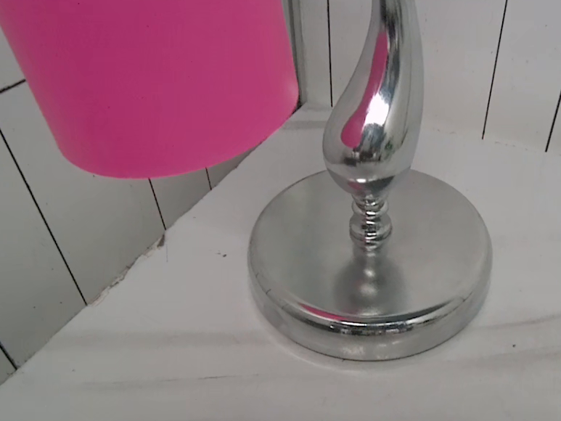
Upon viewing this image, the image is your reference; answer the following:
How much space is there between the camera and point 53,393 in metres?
0.248

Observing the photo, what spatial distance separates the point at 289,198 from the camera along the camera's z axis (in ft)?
1.094

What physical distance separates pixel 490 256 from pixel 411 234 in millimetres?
49

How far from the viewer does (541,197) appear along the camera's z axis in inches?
12.88

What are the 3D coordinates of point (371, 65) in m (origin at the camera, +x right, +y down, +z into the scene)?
(0.046, -0.064, 0.234)

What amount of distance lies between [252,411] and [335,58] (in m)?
0.325

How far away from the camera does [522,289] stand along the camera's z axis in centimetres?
26.3

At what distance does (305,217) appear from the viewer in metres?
0.318

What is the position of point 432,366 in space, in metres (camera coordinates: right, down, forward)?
(0.078, 0.074, 0.233)

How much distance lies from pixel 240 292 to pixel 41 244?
0.139 m

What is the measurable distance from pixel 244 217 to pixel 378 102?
13.6 centimetres

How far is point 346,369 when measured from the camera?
239 millimetres

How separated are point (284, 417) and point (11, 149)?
8.52 inches

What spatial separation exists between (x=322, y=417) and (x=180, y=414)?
66 millimetres

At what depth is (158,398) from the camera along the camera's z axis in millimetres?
240

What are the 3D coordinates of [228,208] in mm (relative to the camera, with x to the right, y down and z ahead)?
(-32, 0, 347)

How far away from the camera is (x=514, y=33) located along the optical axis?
0.365 meters

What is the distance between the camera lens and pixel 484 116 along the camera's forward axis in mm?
404
